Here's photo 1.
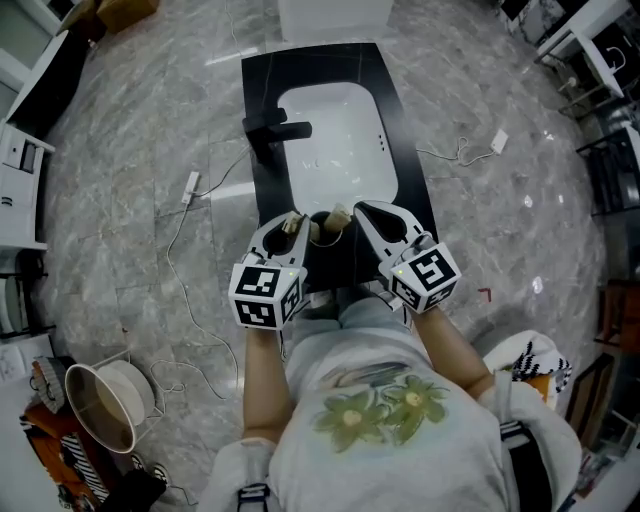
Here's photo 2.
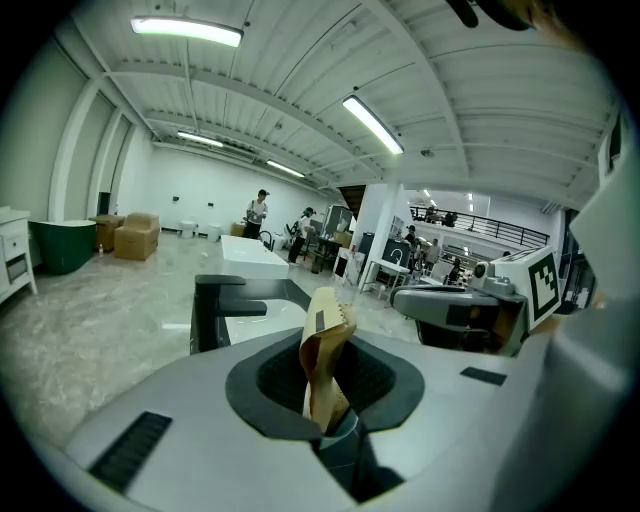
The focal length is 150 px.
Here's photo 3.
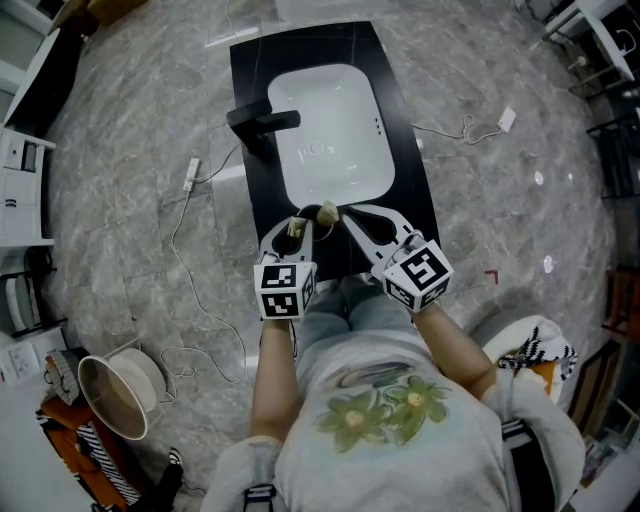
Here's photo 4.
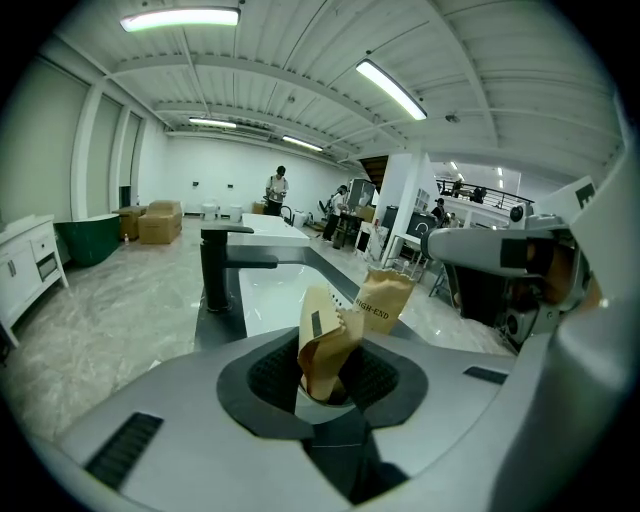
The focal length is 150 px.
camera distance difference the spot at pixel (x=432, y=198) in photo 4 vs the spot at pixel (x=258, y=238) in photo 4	3.4m
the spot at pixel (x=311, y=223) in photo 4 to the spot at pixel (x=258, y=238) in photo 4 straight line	4.7m
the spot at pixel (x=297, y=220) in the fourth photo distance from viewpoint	5.5m
